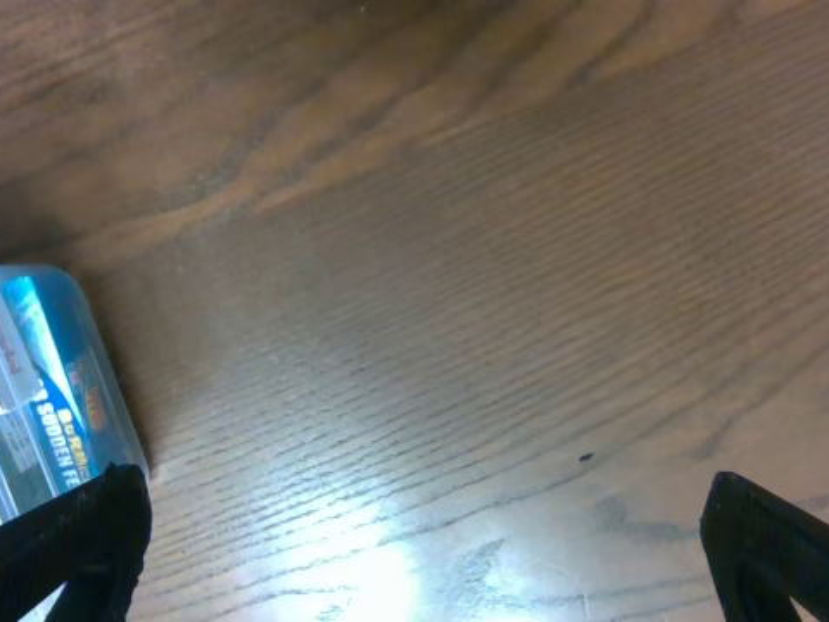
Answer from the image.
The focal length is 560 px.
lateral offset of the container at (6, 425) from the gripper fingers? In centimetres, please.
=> 14.7 cm left
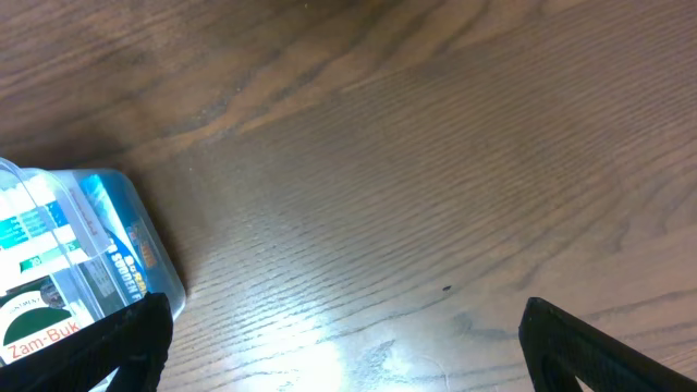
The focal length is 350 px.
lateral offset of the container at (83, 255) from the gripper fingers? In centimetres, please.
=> 14.6 cm left
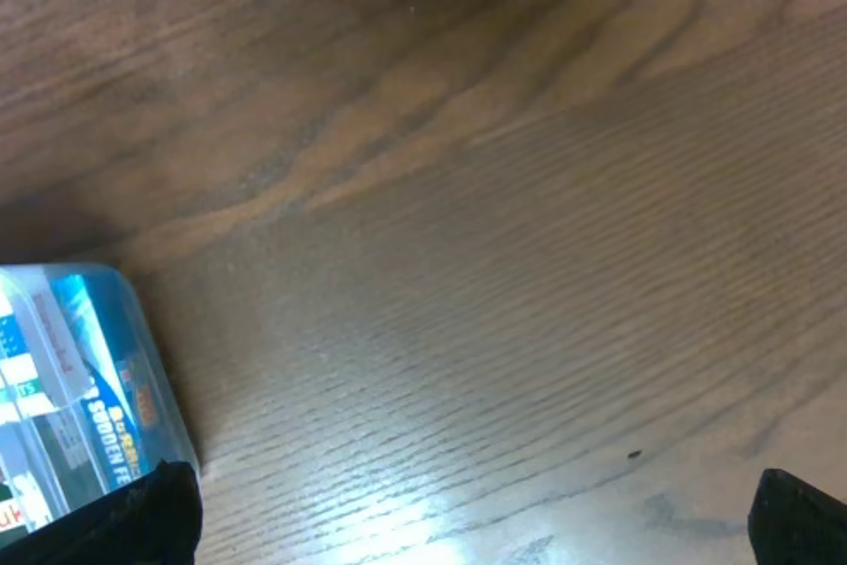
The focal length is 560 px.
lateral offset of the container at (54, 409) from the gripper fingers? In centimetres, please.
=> 14.7 cm left
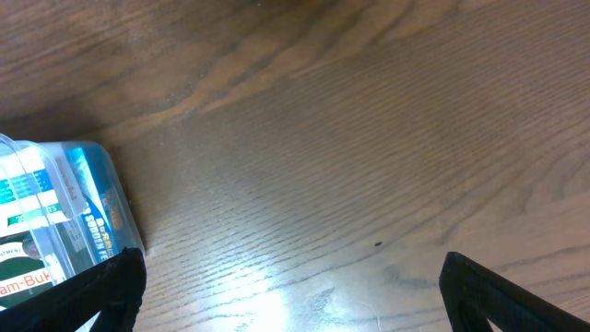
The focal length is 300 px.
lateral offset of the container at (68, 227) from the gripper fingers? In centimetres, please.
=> 14.8 cm left
